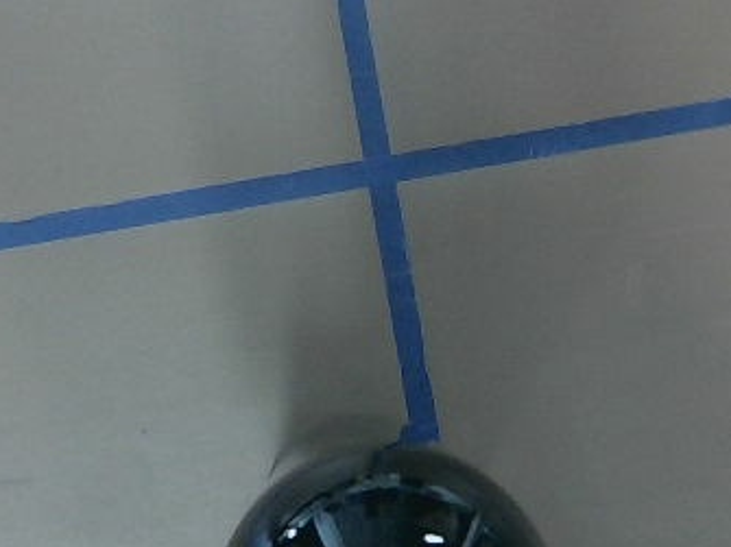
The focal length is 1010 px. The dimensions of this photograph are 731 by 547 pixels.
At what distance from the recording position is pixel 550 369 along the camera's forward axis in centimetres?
35.9

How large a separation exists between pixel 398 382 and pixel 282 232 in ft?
0.220

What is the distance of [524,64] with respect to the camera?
1.203 ft

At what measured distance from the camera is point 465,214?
1.185 feet

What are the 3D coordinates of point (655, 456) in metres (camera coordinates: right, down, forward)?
(0.103, 0.065, 0.359)

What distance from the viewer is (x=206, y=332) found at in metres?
0.353

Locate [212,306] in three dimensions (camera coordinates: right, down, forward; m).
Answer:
(-0.054, 0.012, 0.354)

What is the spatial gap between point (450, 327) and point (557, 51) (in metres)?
0.107

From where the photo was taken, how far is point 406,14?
0.366 meters

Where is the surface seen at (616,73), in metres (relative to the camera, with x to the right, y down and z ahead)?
(0.090, -0.072, 0.368)

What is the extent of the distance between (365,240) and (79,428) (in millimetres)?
120

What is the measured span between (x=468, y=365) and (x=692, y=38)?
144mm

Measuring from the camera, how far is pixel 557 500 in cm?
35.6

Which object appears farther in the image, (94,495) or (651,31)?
(651,31)

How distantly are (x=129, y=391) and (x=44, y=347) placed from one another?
0.110 feet

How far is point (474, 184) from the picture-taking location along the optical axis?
0.362 metres

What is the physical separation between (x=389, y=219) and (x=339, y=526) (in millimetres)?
188

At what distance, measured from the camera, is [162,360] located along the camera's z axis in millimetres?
352

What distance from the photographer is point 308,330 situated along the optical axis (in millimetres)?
355
